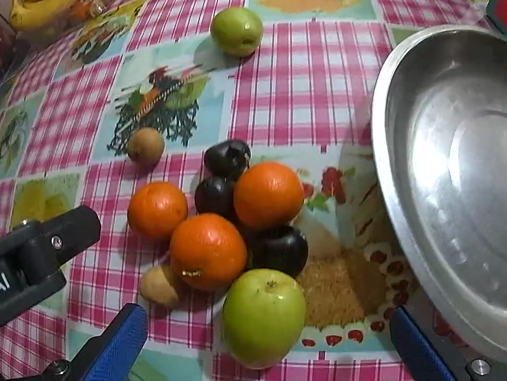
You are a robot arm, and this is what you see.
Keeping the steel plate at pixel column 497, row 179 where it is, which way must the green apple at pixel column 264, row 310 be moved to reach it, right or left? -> right
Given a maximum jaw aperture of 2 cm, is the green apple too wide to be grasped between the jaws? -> yes
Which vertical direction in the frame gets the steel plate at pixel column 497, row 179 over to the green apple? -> down
